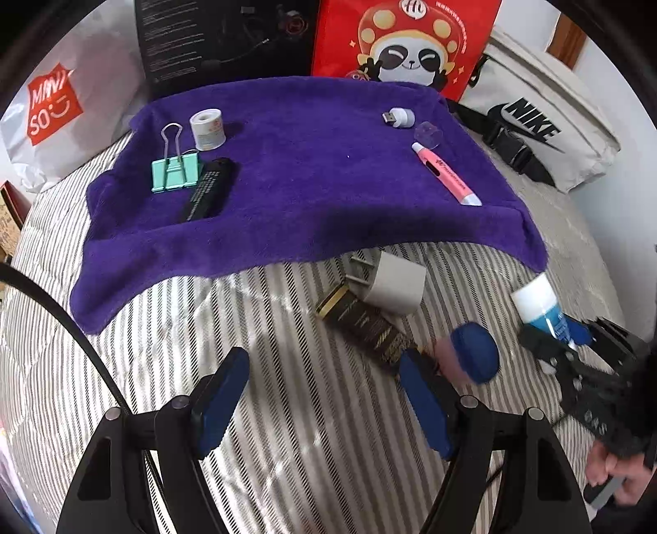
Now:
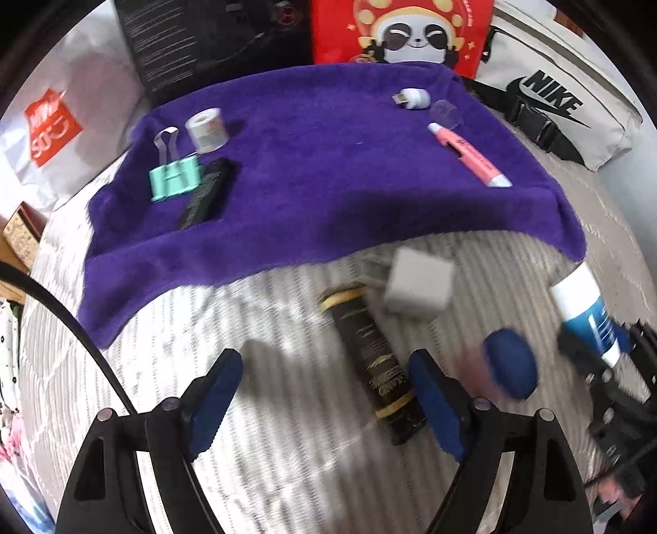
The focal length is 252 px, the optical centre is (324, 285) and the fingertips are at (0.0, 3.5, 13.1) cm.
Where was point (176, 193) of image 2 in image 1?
[177, 186]
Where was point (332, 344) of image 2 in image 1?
[320, 332]
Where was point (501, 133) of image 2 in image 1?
[477, 155]
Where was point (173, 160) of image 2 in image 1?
[175, 154]
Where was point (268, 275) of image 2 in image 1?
[263, 269]
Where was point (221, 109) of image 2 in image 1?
[223, 109]
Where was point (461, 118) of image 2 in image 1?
[442, 139]
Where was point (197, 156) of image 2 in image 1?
[197, 153]
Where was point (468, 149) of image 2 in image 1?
[446, 169]
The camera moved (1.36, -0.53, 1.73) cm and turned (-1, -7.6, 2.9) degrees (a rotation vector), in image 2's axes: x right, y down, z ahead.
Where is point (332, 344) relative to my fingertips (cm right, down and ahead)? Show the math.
Match in image 1: (320, 332)
Lens distortion: small
With the camera's turn undone = (320, 332) rotated by (1, 7.6, -2.9) degrees = (356, 327)
Parallax in x = 356 - 332 = 24 px
Pixels from centre = 356 - 324 = 32 px
Depth = (focal length × move right - pixels from centre × move ahead) / parallax = (252 × 1.36 - 32 × 1.73) / 24 = (342.72 - 55.36) / 24 = 287.36 / 24 = 12.0 cm
Right of the camera = (x - centre x) × depth / focal length = (332 - 324) × 12.0 / 252 = 0.4 cm
Down from the camera = (y - centre y) × depth / focal length = (344 - 285) × 12.0 / 252 = 2.8 cm
Offset = (right, down, depth) - fingertips = (0.4, 2.8, 12.0) - (0.0, 3.5, 13.1) = (0.4, -0.7, -1.1) cm
If I closed now, would that point be between the fingertips? yes
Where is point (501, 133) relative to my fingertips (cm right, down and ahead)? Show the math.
Match in image 1: (477, 155)
Lens distortion: too large to triangulate
Estimated depth ≈ 14.9 cm
Right of the camera ≈ 15.5 cm
Down from the camera ≈ -13.2 cm
Offset = (right, down, depth) - fingertips = (15.5, -13.2, 14.9) - (0.0, 3.5, 13.1) = (15.5, -16.7, 1.8) cm
If I closed now, would that point be between the fingertips? no
